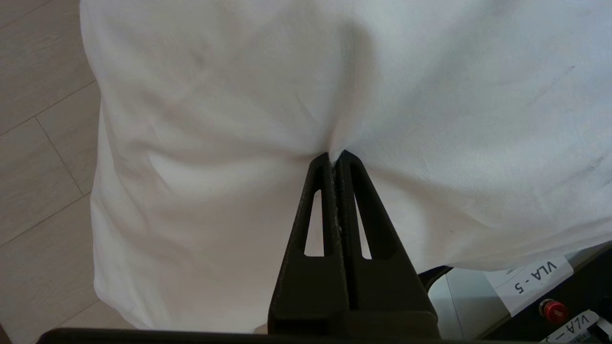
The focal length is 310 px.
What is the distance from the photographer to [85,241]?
1.991ft

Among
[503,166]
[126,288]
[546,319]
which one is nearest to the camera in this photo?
[503,166]

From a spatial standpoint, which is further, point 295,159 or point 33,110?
point 33,110

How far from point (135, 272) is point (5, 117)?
67.0 centimetres

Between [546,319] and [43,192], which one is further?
[43,192]

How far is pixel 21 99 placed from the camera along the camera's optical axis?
2.053ft

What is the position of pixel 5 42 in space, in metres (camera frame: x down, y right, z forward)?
(-0.276, -0.624, 0.635)

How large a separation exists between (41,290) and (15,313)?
6.1 centimetres

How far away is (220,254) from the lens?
0.177 metres

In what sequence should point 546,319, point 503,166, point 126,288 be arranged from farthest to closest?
point 546,319 → point 126,288 → point 503,166

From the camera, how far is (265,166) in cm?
14.7

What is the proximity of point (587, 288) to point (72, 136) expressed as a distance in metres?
0.892

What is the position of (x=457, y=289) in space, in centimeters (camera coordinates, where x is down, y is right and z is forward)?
(14.3, 18.9, 39.0)

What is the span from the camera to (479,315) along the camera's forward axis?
393 mm

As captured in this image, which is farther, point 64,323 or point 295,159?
point 64,323

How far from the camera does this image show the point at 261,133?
14.0cm

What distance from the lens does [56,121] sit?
24.59 inches

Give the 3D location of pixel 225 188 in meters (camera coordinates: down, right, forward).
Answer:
(0.006, -0.041, 0.154)

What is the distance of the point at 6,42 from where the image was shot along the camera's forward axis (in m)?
0.635

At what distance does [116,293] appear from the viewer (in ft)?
0.712

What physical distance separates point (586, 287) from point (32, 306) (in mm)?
914

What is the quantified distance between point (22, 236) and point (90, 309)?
0.196 meters

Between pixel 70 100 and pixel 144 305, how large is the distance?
2.003 ft
